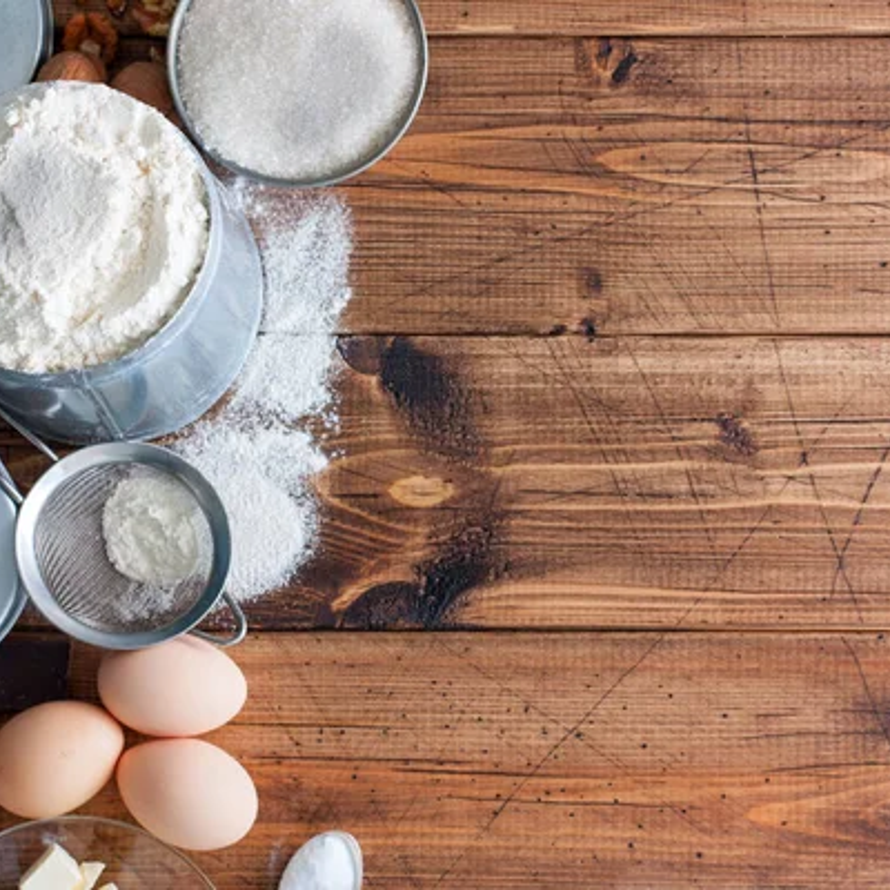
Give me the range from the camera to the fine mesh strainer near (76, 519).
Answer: 0.719 meters
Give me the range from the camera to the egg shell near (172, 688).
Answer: 0.702 meters
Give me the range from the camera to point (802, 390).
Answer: 0.756 meters
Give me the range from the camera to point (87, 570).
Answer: 0.721 meters
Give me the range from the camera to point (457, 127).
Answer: 0.760 meters
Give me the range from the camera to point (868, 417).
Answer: 0.755 meters
